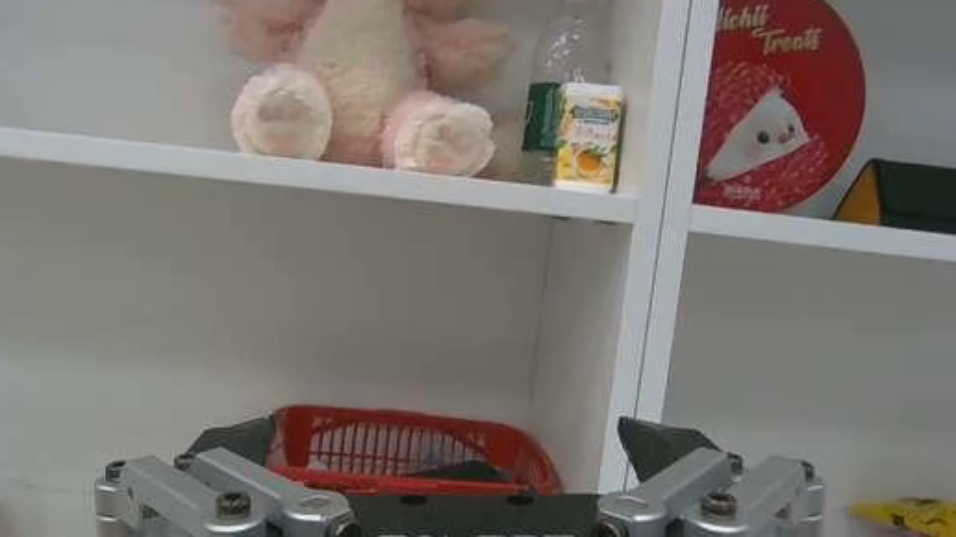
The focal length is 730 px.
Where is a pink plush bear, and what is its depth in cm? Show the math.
Position in the image: (367, 36)
Edges: (222, 3), (506, 34)
Size in the image = √((506 - 222)² + (34 - 3)²) = 286 px
Physical size ≈ 23.5 cm
Distance = focal length × physical size / size in the image = 730 × 23.5 / 286 = 60.0 cm
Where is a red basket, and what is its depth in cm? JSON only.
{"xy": [338, 449], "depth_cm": 72.6}
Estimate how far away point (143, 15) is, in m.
0.693
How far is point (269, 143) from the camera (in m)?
0.505
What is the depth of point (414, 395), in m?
0.737
